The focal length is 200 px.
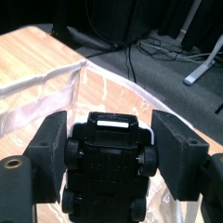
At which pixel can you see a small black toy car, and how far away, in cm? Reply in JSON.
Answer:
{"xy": [107, 163], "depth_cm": 9.0}

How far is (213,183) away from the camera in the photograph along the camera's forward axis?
6.4cm

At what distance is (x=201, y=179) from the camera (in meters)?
0.07

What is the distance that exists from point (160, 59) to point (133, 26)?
38.8 cm

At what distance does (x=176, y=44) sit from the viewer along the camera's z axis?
200.2 cm

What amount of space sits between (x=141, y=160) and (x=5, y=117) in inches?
7.03

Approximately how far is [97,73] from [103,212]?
0.772ft

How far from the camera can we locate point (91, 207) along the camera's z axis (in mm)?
94

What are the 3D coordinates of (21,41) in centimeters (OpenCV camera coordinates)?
(-24.8, -19.4, 53.5)

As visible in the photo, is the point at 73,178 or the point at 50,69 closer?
the point at 73,178

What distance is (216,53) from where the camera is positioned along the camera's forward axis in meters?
1.70

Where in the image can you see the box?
[21,106]

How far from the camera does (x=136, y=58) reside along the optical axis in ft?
5.72

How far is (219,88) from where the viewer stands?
167.0cm

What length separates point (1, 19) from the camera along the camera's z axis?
1.36 m

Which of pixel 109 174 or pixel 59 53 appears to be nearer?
pixel 109 174

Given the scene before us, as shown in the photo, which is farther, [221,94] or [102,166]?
[221,94]

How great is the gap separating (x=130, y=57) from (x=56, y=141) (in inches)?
68.27

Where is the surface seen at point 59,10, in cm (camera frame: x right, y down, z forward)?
(-37.2, -72.6, 141.7)
